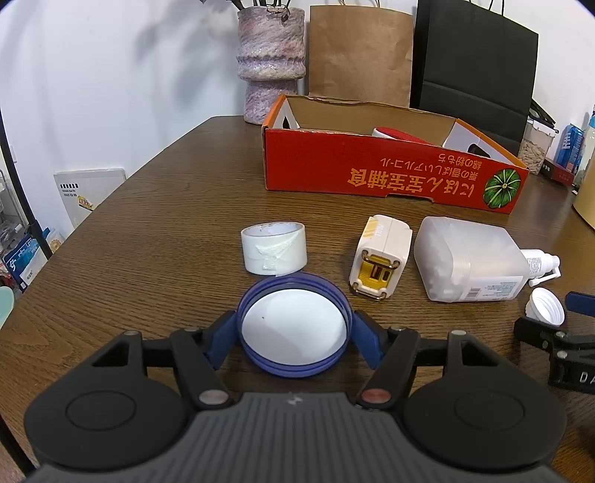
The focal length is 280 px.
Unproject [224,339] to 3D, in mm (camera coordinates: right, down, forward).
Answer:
(-33, 42, 119)

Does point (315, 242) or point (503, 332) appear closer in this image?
point (503, 332)

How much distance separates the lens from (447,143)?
43.8cm

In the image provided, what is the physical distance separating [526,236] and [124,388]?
389 millimetres

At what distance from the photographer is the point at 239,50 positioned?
0.409 meters

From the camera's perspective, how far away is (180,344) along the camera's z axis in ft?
0.286

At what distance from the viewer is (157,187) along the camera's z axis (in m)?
0.301

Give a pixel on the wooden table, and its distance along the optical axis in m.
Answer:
(156,230), 0.236 m

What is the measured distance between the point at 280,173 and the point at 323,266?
0.119 metres

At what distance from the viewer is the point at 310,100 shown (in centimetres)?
42.2

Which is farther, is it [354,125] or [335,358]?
[354,125]

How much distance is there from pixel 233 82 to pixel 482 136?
523 millimetres

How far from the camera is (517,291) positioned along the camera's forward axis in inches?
6.41

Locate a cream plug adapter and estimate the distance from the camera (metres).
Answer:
(380, 256), 0.163 metres

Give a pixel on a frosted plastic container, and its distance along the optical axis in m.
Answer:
(468, 259), 0.160 m

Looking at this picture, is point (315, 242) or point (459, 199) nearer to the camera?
point (315, 242)

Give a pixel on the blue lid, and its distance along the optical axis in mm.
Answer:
(293, 327), 149 mm

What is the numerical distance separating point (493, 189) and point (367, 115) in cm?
25.6

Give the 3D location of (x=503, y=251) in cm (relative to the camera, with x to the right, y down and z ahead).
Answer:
(15.8, 0.3, 16.8)

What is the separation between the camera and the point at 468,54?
0.339 meters

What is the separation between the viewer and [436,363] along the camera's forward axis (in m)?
0.092
